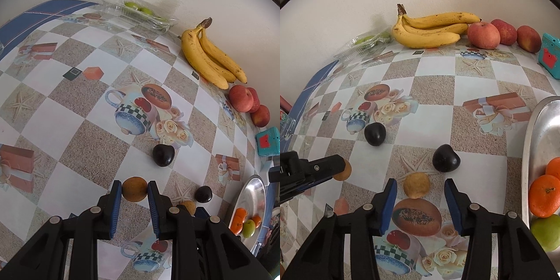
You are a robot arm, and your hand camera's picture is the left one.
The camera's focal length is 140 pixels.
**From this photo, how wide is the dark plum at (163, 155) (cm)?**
2.8 cm

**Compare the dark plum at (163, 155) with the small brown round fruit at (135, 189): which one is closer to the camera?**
the small brown round fruit

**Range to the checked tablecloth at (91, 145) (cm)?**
15.4 cm

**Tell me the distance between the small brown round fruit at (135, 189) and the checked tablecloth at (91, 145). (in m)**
0.073 m

